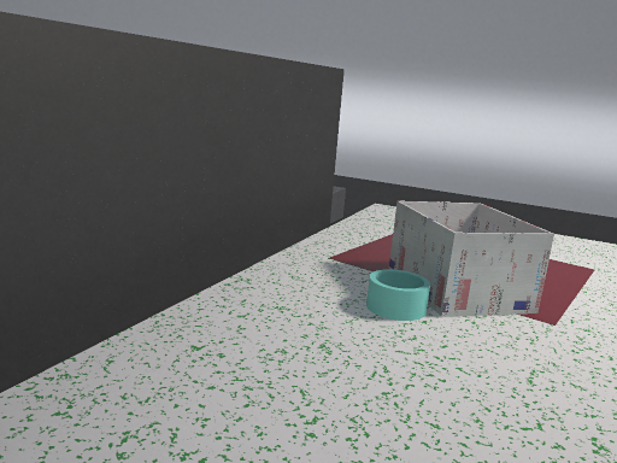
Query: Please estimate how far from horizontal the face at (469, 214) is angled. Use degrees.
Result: 90
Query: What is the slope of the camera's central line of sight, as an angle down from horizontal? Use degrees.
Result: 15
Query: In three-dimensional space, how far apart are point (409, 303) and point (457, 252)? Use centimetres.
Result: 11
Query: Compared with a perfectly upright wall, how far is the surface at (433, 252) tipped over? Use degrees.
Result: 0
